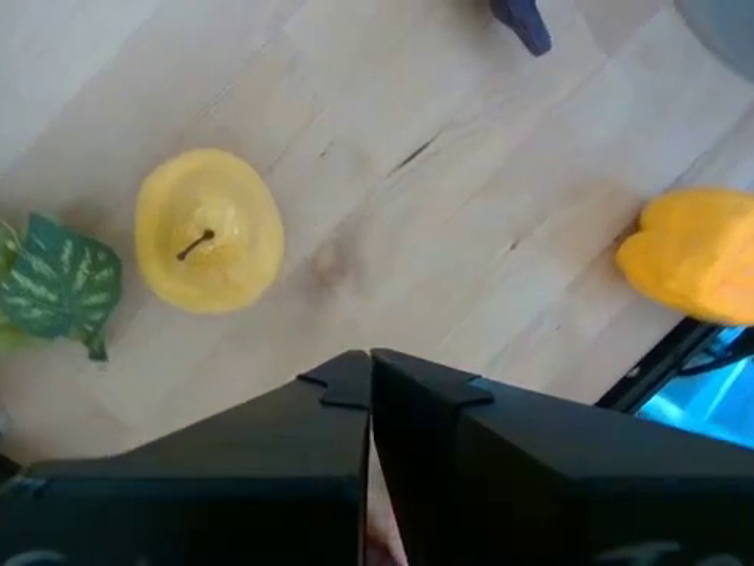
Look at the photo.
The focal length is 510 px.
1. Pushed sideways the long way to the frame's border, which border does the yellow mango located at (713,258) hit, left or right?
Left
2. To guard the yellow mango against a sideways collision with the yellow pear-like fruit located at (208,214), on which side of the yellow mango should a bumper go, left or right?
Left
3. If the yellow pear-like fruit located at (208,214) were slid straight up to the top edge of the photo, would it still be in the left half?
Yes
